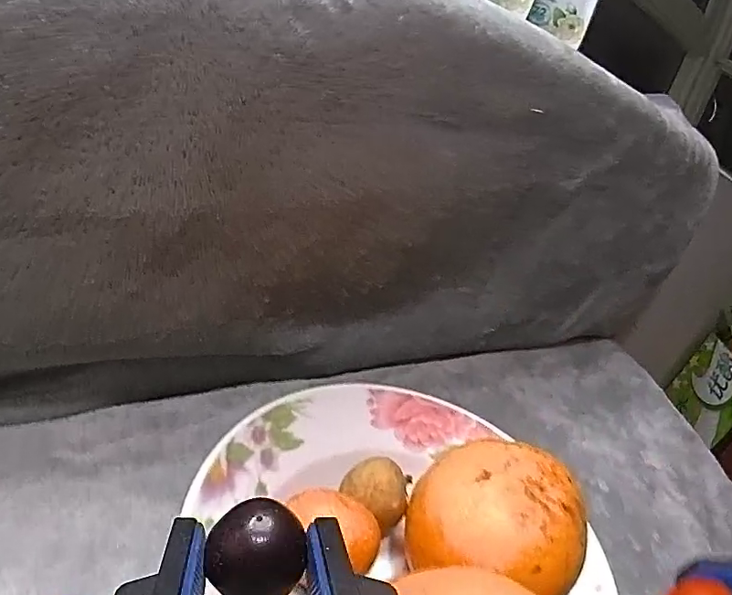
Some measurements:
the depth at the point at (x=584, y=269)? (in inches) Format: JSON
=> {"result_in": 14.4}
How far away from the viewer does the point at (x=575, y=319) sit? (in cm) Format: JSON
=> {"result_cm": 39.2}
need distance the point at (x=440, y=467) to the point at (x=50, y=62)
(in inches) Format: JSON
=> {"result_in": 7.1}
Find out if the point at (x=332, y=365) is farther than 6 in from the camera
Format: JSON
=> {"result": true}
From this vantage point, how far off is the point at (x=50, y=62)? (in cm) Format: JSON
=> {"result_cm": 12.3}
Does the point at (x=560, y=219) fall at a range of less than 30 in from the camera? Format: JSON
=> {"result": true}
